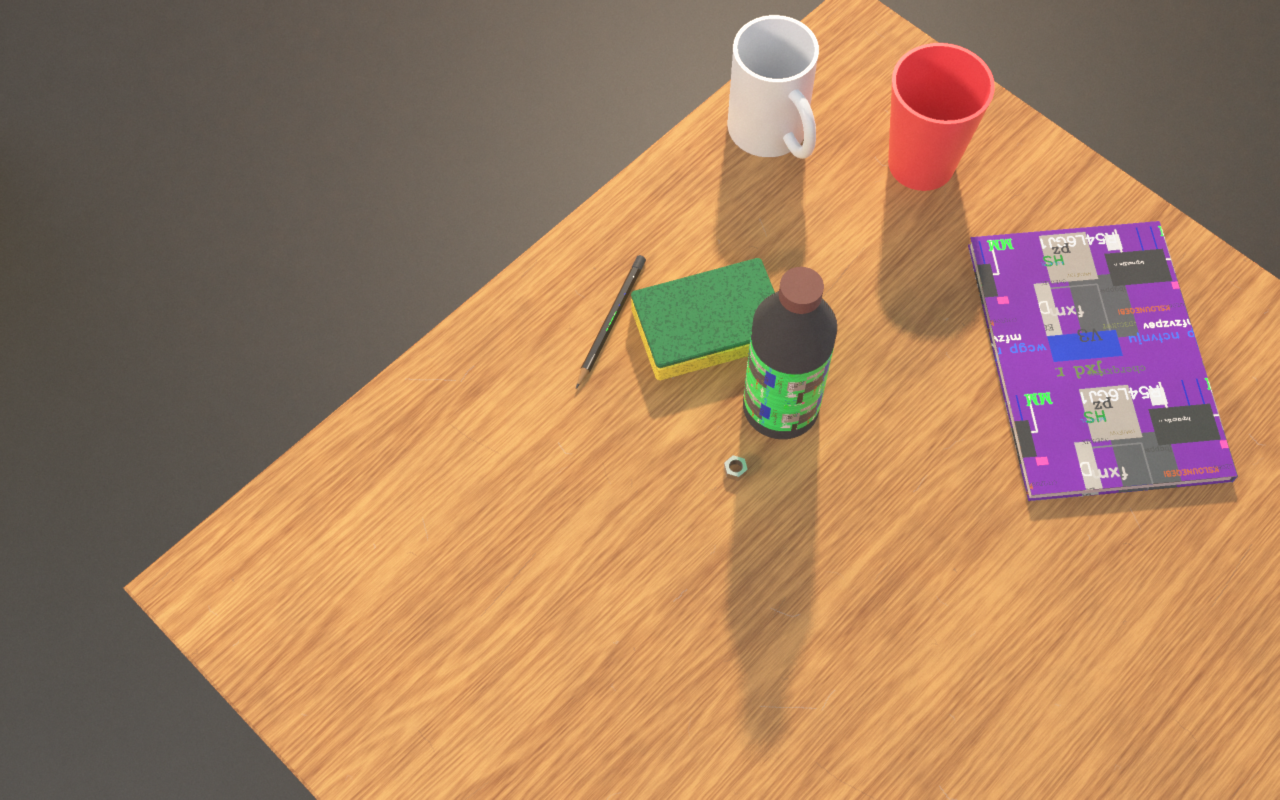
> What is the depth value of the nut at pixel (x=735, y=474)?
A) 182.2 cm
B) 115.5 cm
B
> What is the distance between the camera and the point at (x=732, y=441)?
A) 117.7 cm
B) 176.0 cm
A
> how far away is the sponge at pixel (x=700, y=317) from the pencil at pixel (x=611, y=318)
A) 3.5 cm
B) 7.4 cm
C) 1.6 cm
B
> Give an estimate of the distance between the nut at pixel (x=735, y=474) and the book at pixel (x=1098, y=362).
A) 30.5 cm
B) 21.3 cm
A
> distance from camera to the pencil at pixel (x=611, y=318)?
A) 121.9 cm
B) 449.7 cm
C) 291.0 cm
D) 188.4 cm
A
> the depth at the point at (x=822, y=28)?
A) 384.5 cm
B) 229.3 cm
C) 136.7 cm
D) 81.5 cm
C
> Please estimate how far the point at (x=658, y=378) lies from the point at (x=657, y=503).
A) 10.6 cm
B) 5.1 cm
A
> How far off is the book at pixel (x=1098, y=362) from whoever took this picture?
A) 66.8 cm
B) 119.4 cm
B
